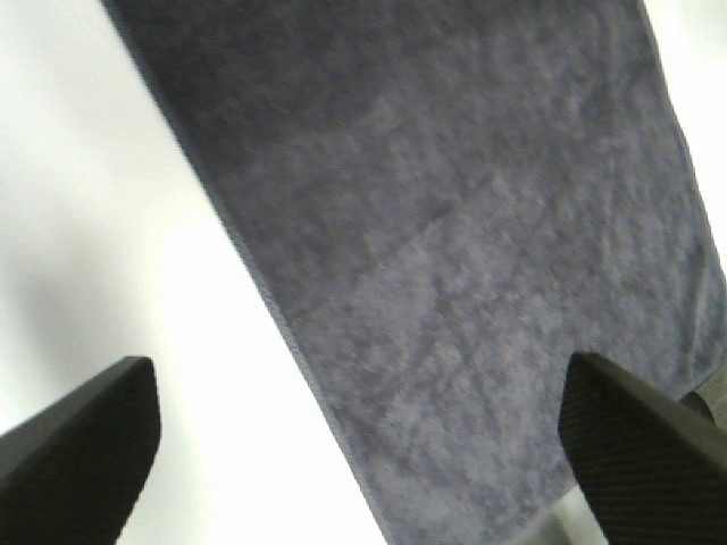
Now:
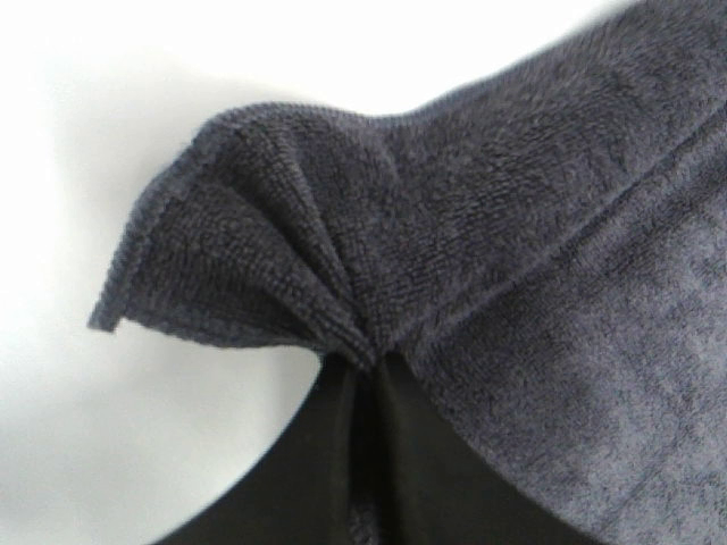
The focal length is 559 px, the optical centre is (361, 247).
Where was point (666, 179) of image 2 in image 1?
out of view
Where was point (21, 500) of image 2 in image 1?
out of view
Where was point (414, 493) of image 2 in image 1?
on the gripper
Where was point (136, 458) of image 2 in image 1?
out of view
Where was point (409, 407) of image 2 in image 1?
on the gripper
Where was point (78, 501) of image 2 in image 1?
out of view
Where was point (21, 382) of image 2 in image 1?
out of view
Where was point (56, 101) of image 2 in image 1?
out of view
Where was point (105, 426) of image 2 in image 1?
out of view
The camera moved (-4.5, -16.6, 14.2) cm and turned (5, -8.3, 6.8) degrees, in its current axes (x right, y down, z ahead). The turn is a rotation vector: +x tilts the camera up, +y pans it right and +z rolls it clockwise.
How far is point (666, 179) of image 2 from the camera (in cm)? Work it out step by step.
Same point in image 1: out of view, so can't triangulate
Estimated depth ≈ 18.8 cm
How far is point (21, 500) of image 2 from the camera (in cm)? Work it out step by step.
Same point in image 1: out of view, so can't triangulate
Estimated depth ≈ 13.4 cm
